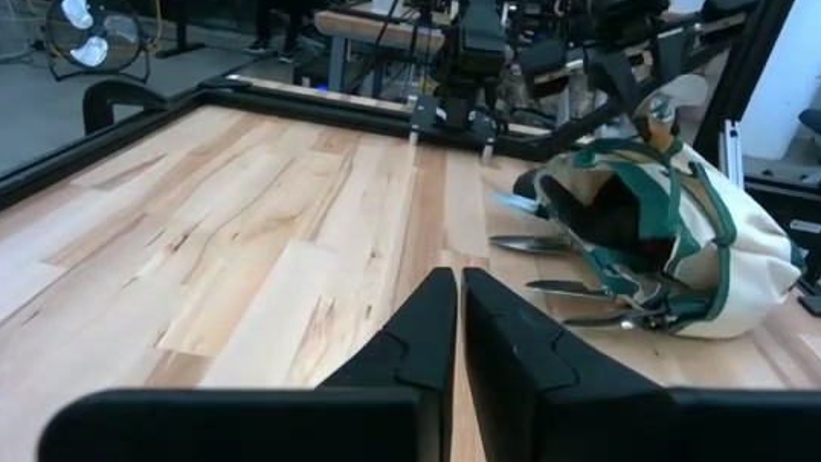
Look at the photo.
**Question:** The bag @ (692, 255): how long?
**Answer:** 19.3 centimeters

**Question:** Hey, how wide's the bag @ (692, 255)?
**Answer:** 12.7 centimeters

**Question:** Is the bag @ (692, 255) or is the silver blade @ (525, 243) the farther one from the camera?
**Answer:** The silver blade

